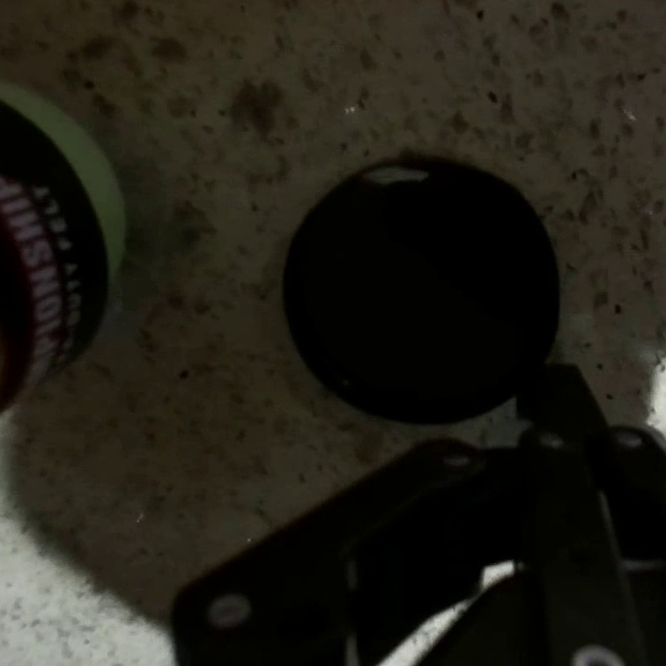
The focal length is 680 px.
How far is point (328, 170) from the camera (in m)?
0.184
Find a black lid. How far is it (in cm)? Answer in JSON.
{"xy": [419, 292], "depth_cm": 18.2}
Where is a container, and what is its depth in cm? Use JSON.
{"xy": [38, 269], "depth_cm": 13.4}
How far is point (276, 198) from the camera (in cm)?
18.9
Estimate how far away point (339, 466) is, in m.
0.220
